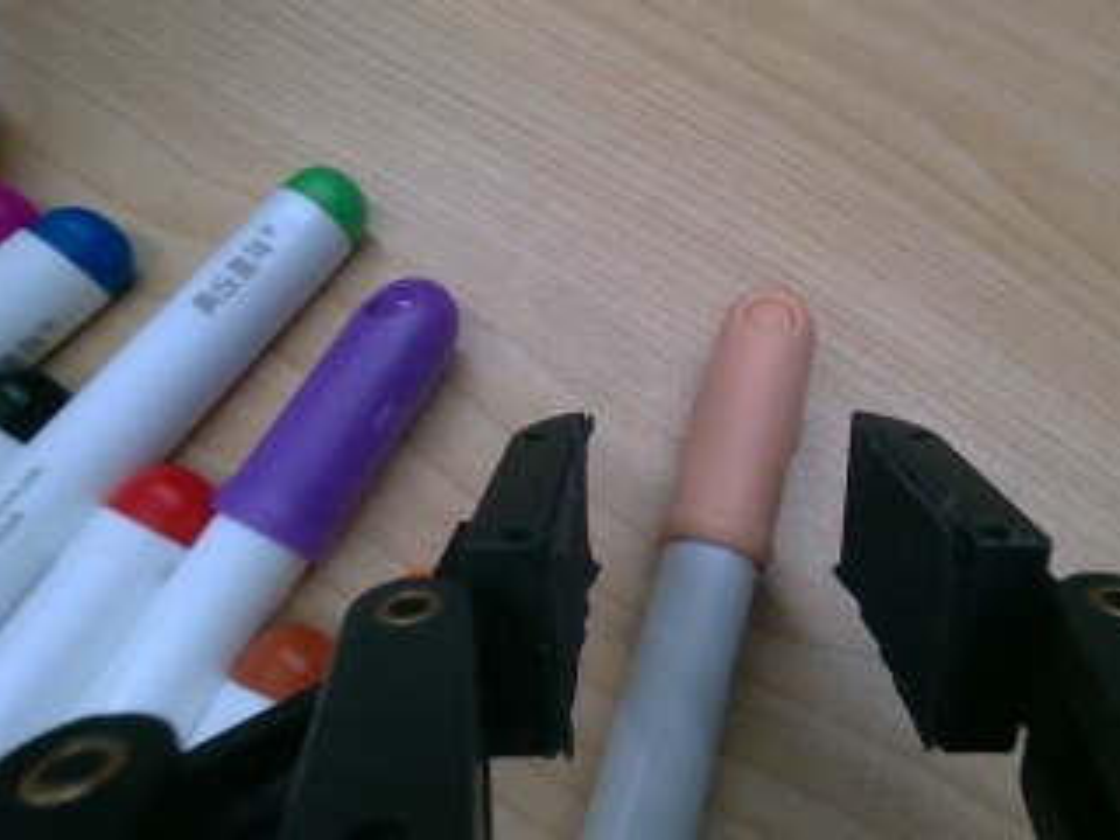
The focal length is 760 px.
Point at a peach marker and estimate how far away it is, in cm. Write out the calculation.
Location: (736, 526)
Edges: (663, 560), (755, 584)
Apparent size = sqrt((755 - 663)**2 + (584 - 560)**2) = 95 px
True size ~ 1.4 cm
Depth = focal length * true size / apparent size = 760 * 1.4 / 95 = 11.2 cm
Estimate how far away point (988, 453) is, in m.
0.134
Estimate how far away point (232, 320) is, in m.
0.118
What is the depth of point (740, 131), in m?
0.157
